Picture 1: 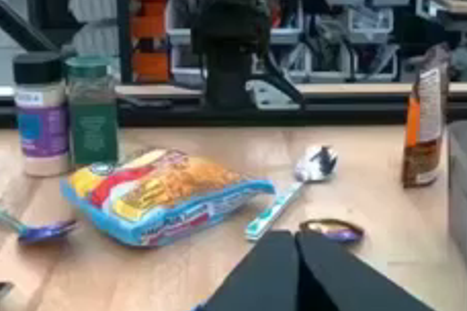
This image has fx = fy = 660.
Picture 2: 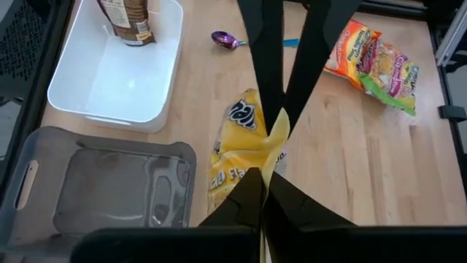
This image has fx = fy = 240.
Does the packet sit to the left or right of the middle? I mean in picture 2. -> right
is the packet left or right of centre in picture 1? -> left
